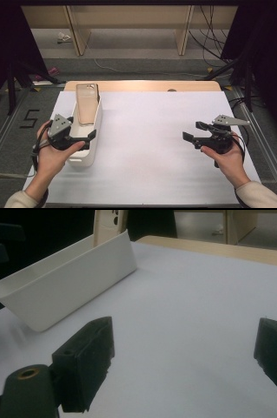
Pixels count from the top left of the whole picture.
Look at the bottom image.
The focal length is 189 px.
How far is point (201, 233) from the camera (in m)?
2.288
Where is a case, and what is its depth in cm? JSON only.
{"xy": [109, 223], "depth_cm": 42.9}
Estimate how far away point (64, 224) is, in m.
0.920
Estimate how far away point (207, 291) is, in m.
0.340
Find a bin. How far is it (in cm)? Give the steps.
Location: (70, 284)
Edges: (11, 310), (131, 250)
Size in pixels = √((131 − 11)² + (310 − 250)²) = 134 px
Physical size ≈ 25.6 cm
Distance = focal length × physical size / size in pixels = 189 × 25.6 / 134 = 36.1 cm
